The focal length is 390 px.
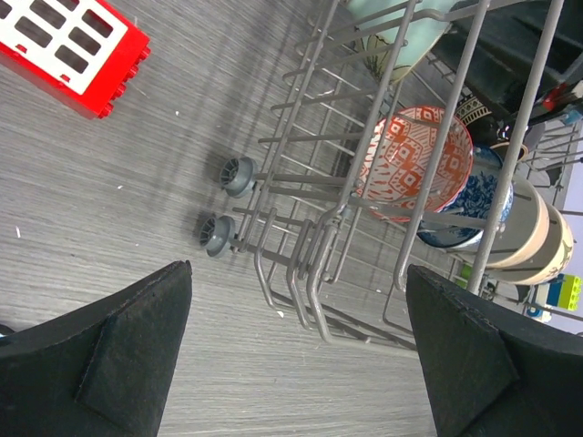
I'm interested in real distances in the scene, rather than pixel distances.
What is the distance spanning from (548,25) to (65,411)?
8.57 inches

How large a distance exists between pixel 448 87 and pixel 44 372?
541mm

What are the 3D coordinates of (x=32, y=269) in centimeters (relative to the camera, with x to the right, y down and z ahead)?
(-17.4, 3.5, 26.7)

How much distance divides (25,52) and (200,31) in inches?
5.23

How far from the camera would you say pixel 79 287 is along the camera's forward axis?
0.285 meters

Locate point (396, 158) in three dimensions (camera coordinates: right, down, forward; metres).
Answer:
(0.111, -0.063, 0.412)

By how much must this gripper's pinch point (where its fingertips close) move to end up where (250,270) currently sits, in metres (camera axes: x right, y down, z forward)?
(-0.040, 0.030, 0.219)

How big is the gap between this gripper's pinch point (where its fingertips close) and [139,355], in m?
0.065

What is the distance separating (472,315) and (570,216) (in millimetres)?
898

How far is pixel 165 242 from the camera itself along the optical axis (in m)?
0.319

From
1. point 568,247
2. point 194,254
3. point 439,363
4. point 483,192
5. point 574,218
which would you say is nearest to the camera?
point 439,363

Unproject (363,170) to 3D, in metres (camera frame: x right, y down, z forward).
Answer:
(0.075, -0.049, 0.403)

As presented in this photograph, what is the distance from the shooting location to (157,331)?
0.372ft

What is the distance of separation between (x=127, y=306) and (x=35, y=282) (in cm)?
21.9

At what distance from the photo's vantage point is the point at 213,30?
12.77 inches

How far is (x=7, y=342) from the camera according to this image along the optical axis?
7.3 cm

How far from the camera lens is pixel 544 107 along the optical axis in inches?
9.76

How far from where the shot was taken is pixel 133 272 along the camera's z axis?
30.6 cm

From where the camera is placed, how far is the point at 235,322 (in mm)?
363

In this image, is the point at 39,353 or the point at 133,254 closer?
the point at 39,353

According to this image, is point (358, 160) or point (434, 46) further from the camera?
point (434, 46)

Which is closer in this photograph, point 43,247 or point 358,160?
point 358,160

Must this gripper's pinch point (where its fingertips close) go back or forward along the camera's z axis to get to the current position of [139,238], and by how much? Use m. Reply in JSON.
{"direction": "forward", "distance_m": 0.157}

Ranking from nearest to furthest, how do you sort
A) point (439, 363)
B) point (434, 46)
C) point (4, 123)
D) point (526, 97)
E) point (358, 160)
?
1. point (439, 363)
2. point (526, 97)
3. point (358, 160)
4. point (4, 123)
5. point (434, 46)

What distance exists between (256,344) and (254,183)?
0.160 metres

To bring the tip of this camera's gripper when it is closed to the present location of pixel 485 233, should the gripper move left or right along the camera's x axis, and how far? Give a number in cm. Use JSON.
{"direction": "right", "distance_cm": 7.6}

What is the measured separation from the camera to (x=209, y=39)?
0.323 metres
